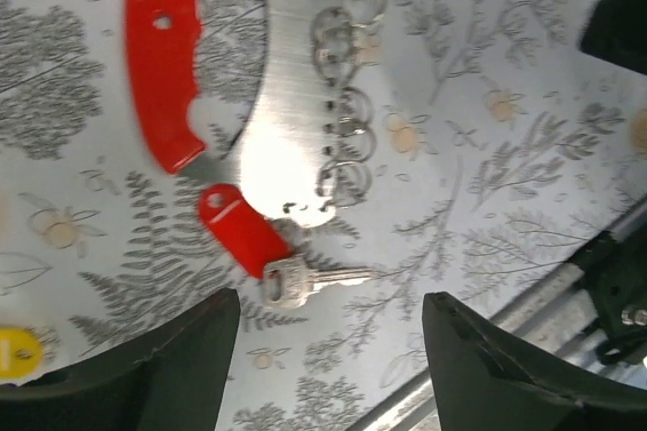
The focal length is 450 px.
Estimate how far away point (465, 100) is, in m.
0.224
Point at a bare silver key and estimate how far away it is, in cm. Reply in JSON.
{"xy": [293, 281], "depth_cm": 20.7}
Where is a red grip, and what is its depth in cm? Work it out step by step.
Position in the image: (241, 230)
Edge pixels: (206, 190), (270, 261)
Span in pixels = sqrt((270 - 206)^2 + (261 - 190)^2) = 96 px
True span: about 4.2 cm
Depth = focal length * true span / span in pixels = 450 * 4.2 / 96 = 19.7 cm
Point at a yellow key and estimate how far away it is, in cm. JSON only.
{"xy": [6, 352], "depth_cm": 17.0}
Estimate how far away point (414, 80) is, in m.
0.215
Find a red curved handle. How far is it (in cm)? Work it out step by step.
Position in the image: (162, 24)
Edge pixels: (129, 70), (192, 70)
Span in pixels = 192 - 129 = 63 px
True span: about 2.4 cm
Depth = focal length * true span / span in pixels = 450 * 2.4 / 63 = 17.1 cm
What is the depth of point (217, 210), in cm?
19.1
